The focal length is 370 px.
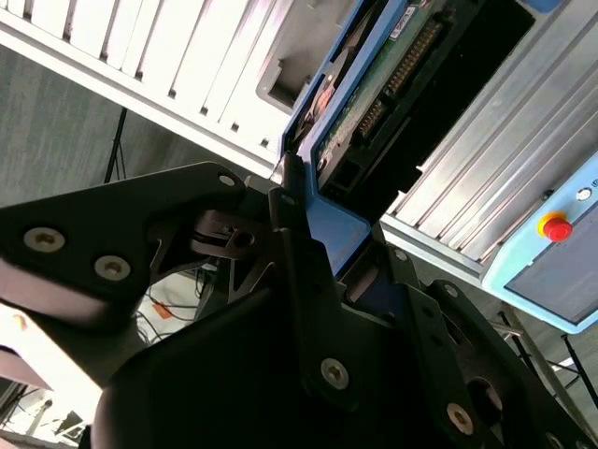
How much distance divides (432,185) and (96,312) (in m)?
0.467

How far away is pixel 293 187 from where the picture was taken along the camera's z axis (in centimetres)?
13.8

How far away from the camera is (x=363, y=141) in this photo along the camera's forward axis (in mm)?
128

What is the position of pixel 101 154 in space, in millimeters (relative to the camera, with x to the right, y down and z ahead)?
(-706, -239, 1321)

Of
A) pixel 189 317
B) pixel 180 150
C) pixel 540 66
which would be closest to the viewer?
pixel 540 66

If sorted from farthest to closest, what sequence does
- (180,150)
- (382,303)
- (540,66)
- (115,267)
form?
(180,150)
(540,66)
(382,303)
(115,267)

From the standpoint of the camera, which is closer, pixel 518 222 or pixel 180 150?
pixel 518 222

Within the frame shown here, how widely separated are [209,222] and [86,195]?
3.4 cm

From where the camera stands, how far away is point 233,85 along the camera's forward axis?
41.9 cm

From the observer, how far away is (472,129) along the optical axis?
44.1cm

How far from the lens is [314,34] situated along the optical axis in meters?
0.383

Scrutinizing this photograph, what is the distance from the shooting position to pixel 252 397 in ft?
0.214

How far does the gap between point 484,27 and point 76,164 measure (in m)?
1.513

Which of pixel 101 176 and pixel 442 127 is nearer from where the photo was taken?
pixel 442 127

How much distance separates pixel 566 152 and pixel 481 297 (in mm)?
1368

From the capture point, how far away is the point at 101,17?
0.383m

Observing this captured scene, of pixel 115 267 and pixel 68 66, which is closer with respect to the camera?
pixel 115 267

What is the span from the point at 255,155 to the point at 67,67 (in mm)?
229

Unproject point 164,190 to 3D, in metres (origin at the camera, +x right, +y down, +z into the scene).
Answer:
(-0.035, -0.008, 0.098)

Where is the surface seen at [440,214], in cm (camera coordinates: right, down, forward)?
(19.4, -0.9, 50.3)

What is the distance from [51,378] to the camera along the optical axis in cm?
6.9

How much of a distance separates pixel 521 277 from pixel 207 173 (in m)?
0.530

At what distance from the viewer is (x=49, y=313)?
0.069 metres
